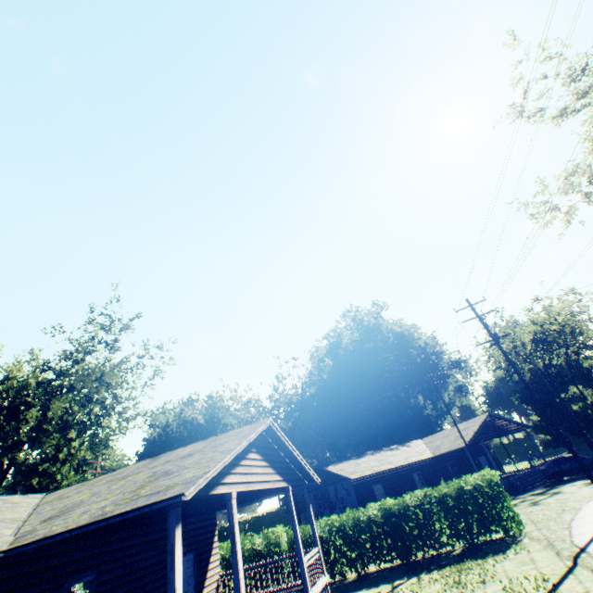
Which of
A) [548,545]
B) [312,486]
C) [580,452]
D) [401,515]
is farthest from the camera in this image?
[580,452]

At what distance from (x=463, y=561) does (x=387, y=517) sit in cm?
374

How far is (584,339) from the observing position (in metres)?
36.7

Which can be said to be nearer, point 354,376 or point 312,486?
point 312,486

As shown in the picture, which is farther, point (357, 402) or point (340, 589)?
point (357, 402)

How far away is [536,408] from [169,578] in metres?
64.4

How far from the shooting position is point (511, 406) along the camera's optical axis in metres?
77.3

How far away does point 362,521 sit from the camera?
53.3ft

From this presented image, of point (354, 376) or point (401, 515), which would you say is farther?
point (354, 376)

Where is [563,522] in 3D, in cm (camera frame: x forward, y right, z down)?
(1402, 1264, 1067)

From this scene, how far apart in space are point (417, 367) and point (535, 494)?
3287 centimetres

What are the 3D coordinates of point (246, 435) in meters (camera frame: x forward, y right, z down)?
(9.63, -1.64, 4.50)

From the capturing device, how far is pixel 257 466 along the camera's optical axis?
10.4 m

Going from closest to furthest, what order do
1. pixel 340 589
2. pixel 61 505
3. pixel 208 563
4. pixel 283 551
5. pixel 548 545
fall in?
pixel 61 505 → pixel 548 545 → pixel 208 563 → pixel 340 589 → pixel 283 551

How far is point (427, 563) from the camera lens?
14.1 metres

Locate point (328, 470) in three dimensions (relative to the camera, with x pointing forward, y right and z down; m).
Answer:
(29.28, 3.16, 17.16)

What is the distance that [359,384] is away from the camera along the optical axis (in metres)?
51.1

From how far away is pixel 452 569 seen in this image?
12.6 meters

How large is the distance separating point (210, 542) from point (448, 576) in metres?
10.4

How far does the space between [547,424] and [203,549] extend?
58.1 meters

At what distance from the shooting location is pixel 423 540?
14.9 m

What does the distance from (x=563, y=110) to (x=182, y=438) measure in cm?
6565

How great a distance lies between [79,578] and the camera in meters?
8.48
